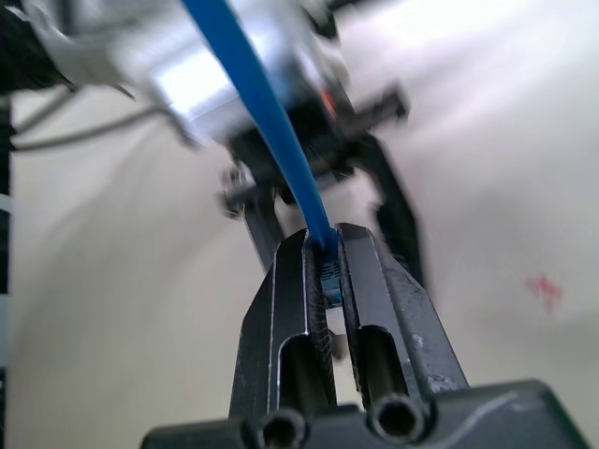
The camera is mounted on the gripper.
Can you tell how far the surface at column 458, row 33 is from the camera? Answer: approx. 21.4 cm
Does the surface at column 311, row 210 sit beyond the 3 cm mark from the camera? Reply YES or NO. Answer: YES
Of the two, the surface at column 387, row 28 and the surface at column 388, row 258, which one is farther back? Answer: the surface at column 387, row 28
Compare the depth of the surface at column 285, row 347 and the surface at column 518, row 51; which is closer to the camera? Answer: the surface at column 285, row 347
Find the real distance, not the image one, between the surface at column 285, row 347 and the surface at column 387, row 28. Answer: approx. 22.5 cm
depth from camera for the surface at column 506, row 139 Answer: approx. 17.7 cm
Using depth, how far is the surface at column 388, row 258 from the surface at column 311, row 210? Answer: approx. 1.9 cm
